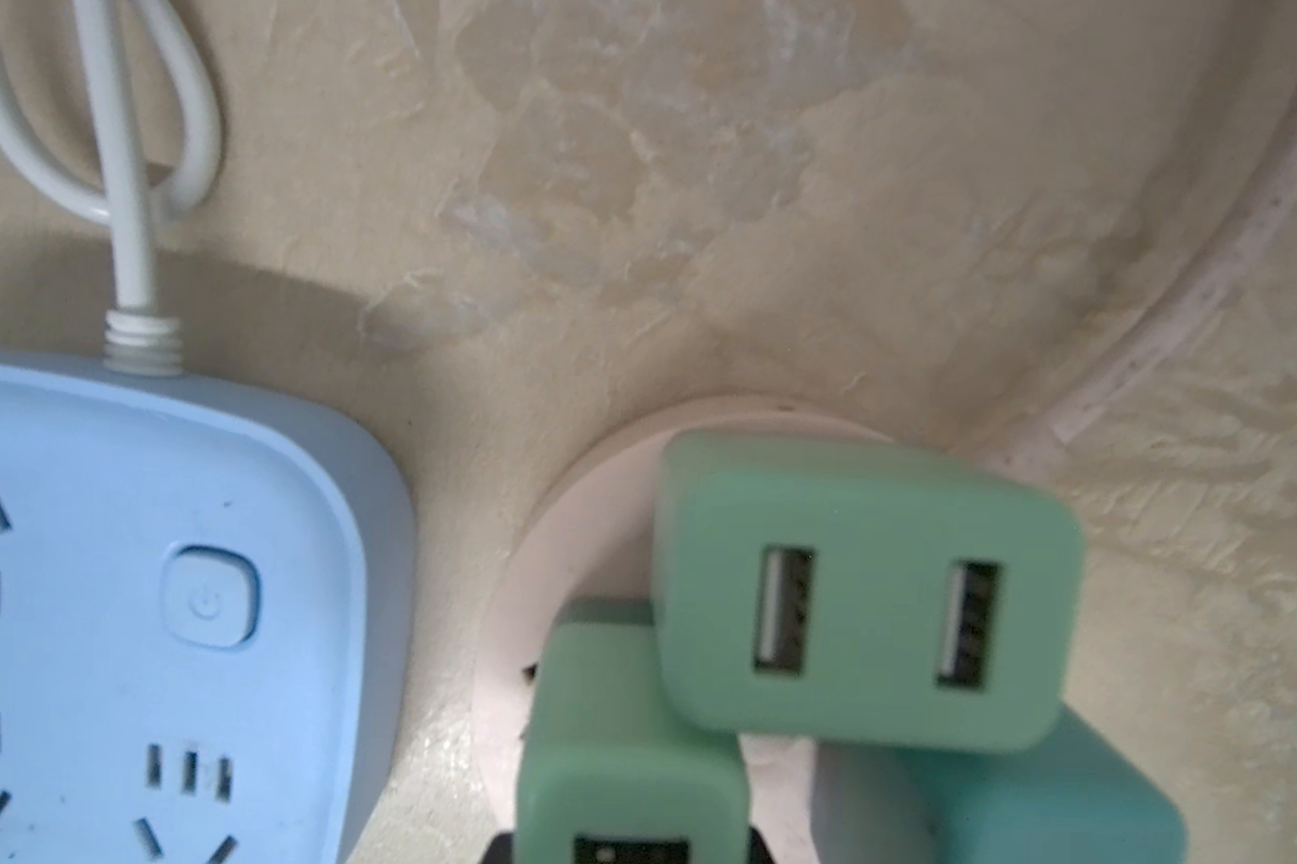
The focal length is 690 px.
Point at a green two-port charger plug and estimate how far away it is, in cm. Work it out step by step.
Position in the image: (628, 785)
Edges: (515, 835), (748, 844)
Apparent size = sqrt((748 - 515)^2 + (844 - 835)^2) = 233 px
True size ≈ 2.5 cm
Depth = focal length * true size / apparent size = 690 * 2.5 / 233 = 7.4 cm
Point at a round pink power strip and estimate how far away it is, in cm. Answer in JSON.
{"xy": [587, 538], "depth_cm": 11.3}
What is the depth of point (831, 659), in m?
0.069
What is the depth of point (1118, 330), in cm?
13.3
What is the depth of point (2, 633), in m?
0.118
